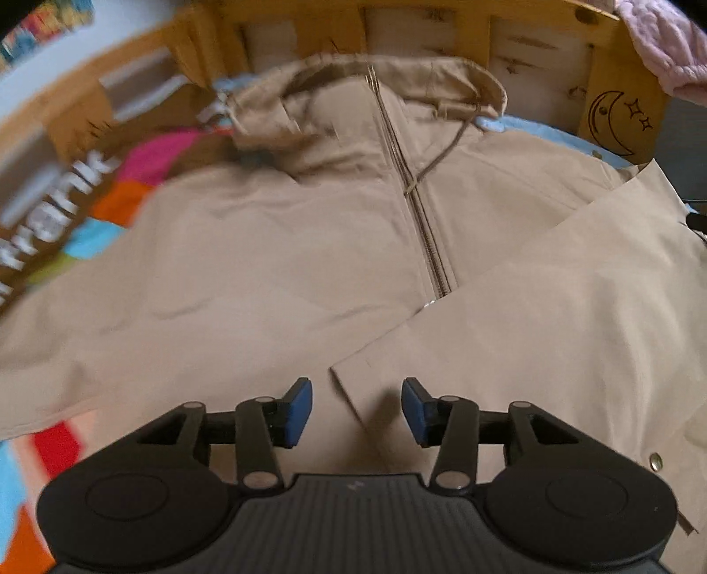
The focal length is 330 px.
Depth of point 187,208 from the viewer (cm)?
Approximately 27 cm

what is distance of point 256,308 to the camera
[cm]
Approximately 22 cm

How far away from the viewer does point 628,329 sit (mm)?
Approximately 179 mm

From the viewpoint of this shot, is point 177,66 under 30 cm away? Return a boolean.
False

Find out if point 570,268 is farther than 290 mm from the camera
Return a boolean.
False

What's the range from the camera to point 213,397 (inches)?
Approximately 7 in

